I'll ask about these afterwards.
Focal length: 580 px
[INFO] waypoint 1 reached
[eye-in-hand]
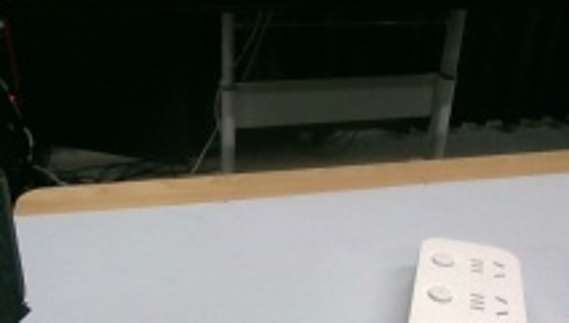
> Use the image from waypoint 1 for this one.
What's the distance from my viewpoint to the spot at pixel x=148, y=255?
1.5 ft
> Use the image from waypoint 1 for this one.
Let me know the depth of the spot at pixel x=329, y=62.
8.5 ft
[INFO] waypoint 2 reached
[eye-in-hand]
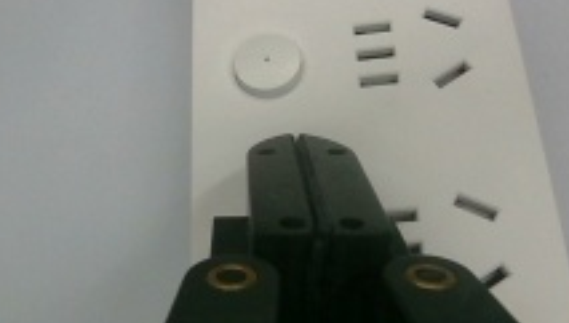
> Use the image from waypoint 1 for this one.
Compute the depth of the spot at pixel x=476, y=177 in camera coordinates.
2.2 ft
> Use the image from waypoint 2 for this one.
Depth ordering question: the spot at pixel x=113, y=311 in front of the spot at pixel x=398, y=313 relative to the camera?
no
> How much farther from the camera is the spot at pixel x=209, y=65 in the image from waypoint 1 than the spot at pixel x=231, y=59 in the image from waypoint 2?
7.2 ft
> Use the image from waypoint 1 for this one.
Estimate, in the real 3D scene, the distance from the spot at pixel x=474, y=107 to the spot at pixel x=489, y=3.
5.1 ft
